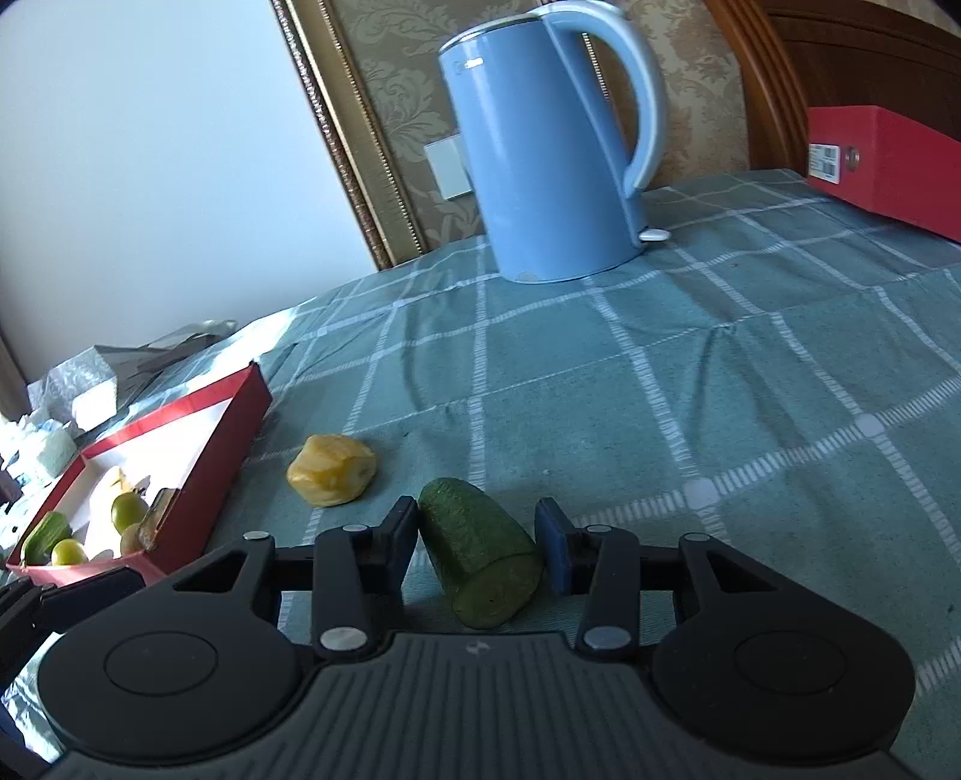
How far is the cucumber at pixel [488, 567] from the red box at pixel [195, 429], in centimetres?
35.7 centimetres
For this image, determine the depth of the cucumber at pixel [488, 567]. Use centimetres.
10.5 centimetres
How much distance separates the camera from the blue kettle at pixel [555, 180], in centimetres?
32.1 centimetres
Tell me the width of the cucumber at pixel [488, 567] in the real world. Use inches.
1.0 inches
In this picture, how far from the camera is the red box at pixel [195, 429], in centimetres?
35.1 centimetres
